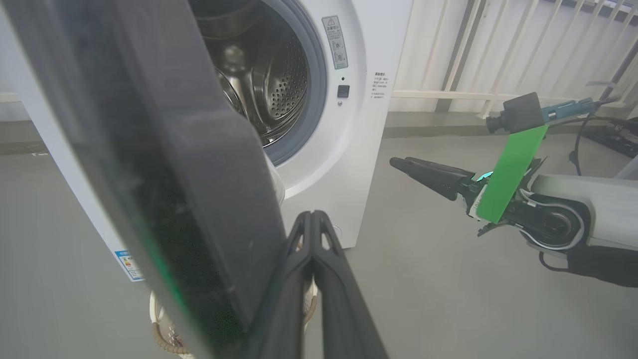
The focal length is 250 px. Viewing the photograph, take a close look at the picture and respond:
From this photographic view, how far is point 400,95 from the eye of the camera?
1.388 metres

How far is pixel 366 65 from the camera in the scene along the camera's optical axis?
413 mm

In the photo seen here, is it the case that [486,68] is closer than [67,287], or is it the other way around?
[67,287]

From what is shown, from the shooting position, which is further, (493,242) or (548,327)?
(493,242)

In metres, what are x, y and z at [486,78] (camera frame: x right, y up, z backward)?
(0.942, 0.525, -1.336)

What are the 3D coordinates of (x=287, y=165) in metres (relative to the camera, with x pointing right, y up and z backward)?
(-0.063, 0.015, -0.510)

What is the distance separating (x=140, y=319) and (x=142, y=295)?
60mm

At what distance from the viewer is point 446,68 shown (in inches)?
52.78

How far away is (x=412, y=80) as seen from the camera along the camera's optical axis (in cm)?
134.8

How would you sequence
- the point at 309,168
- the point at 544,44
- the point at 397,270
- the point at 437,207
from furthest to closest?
the point at 544,44 > the point at 437,207 > the point at 397,270 > the point at 309,168

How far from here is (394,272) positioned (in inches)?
26.62

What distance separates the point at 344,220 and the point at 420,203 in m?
0.464

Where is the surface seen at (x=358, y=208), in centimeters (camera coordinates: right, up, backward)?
(10.0, -8.9, -60.4)

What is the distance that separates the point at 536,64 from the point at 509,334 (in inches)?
56.56

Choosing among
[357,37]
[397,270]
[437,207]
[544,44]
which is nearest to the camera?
[357,37]

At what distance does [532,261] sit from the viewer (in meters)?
0.728

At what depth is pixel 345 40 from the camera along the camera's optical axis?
39.4cm

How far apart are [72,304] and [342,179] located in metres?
0.695

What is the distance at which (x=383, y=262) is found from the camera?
0.706 meters

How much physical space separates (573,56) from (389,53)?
1.653 metres

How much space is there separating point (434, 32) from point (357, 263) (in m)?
1.203

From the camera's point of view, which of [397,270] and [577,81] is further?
[577,81]

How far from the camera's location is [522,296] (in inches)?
24.71
